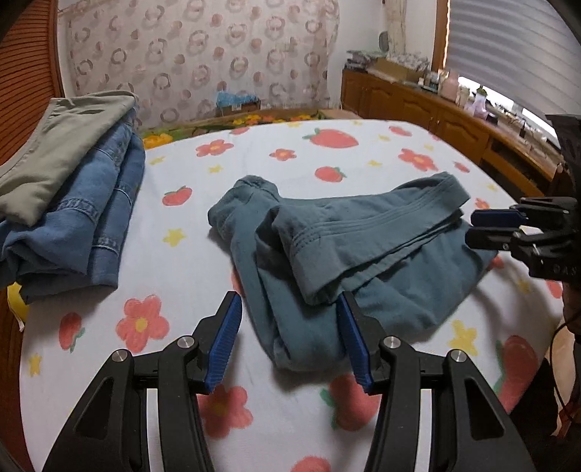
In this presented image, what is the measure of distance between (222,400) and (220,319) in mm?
55

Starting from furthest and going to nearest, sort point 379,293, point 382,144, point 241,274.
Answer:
point 382,144 > point 241,274 > point 379,293

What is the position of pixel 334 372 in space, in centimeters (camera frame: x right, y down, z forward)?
(2.5, 7.6, 11.5)

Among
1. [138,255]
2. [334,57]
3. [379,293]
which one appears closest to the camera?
[379,293]

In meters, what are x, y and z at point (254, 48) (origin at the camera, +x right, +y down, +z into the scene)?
(-0.278, -1.486, 1.415)

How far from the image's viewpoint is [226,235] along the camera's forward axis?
165 millimetres

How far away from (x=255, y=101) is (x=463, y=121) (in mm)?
1470

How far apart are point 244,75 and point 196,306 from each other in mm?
1971

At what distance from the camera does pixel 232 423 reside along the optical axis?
0.092 m

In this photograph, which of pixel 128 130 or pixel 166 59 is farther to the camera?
pixel 166 59

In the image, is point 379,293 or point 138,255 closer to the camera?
point 379,293

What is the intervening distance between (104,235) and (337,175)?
241 mm

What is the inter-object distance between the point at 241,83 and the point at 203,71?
0.334 m

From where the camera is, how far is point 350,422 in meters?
0.094

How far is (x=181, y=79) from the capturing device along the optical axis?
1381 mm

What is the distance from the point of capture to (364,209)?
0.515 feet

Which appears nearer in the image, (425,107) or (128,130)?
(128,130)

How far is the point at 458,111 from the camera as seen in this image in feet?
3.158

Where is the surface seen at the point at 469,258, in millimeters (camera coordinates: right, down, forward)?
(144, 17, 149)

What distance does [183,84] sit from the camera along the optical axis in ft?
4.640

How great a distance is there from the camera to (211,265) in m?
0.165

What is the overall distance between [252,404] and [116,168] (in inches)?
8.77

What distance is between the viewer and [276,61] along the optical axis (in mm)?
1538
